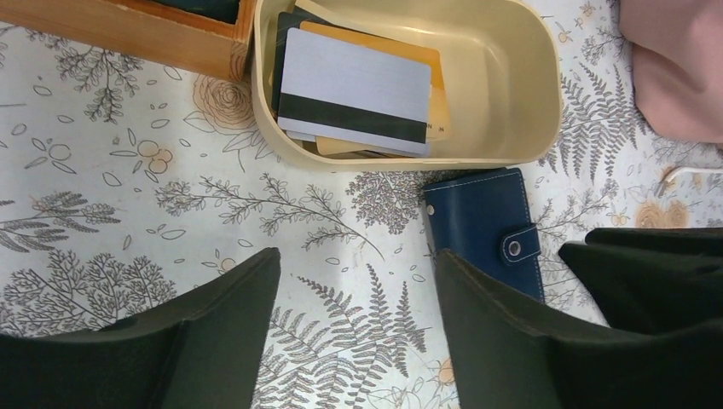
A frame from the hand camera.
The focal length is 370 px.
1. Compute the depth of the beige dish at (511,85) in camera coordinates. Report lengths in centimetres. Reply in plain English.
The distance between the lens and the beige dish at (511,85) is 26.3 centimetres.
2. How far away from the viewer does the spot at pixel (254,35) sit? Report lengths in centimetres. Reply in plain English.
The estimated depth of the spot at pixel (254,35) from the camera is 16.3 centimetres.
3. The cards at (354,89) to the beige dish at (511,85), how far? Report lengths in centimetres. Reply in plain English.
distance from the cards at (354,89) to the beige dish at (511,85) is roughly 13.2 centimetres
